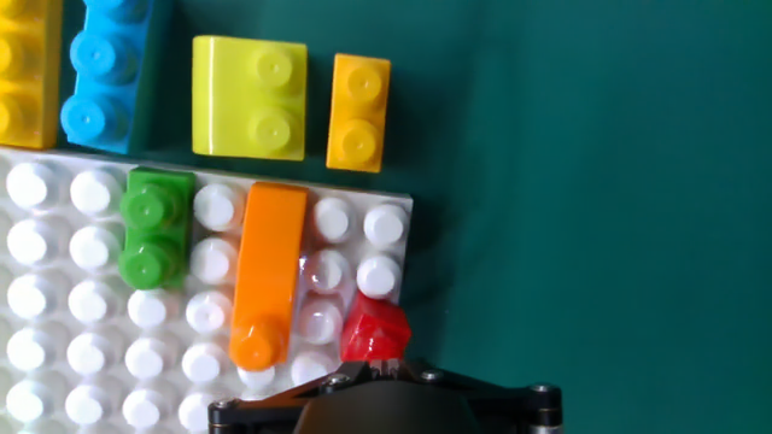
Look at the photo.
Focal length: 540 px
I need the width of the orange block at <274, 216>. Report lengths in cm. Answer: I'd put it at 3.2 centimetres.
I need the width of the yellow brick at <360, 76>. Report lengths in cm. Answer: I'd put it at 3.0 centimetres.
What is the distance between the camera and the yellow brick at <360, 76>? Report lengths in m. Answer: Around 0.288 metres.
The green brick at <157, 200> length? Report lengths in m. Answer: Roughly 0.064 metres at its longest.
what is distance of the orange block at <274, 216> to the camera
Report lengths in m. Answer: 0.303 metres, roughly.
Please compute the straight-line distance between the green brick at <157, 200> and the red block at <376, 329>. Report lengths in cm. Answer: That's roughly 13.7 centimetres.
